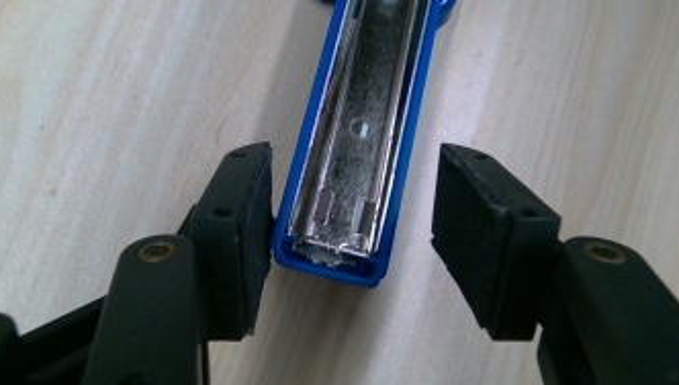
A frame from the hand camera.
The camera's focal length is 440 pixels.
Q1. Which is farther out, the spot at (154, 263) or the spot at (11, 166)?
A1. Checking the spot at (154, 263) against the spot at (11, 166), the farther from the camera turns out to be the spot at (11, 166).

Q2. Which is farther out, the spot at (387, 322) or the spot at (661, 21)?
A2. Checking the spot at (387, 322) against the spot at (661, 21), the farther from the camera turns out to be the spot at (661, 21).

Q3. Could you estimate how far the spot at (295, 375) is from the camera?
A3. The distance between the lens and the spot at (295, 375) is 12.1cm.

